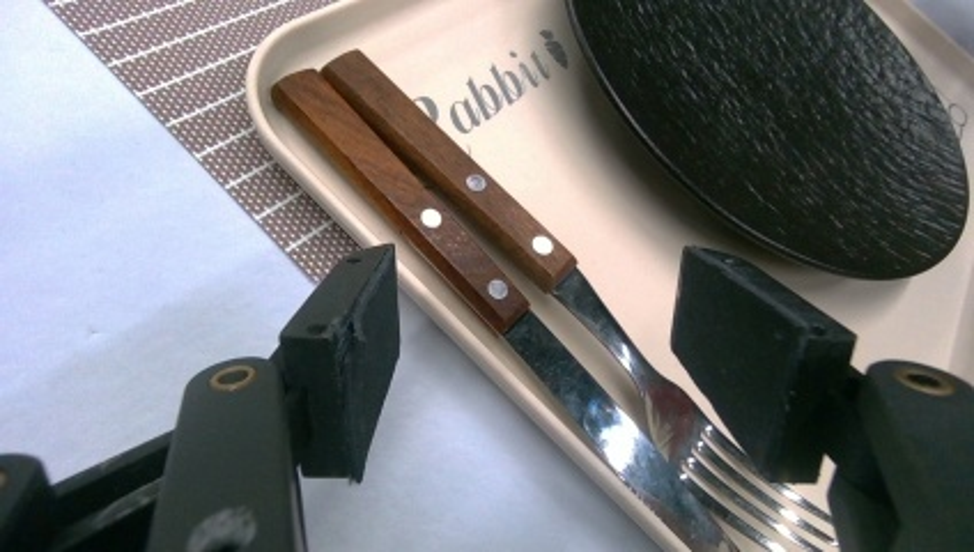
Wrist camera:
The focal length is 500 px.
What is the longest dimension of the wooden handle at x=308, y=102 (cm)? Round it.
10 cm
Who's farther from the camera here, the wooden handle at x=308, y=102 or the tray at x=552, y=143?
The tray
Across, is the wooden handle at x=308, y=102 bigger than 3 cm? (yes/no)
No
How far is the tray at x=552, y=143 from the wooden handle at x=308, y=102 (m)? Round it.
0.09 m
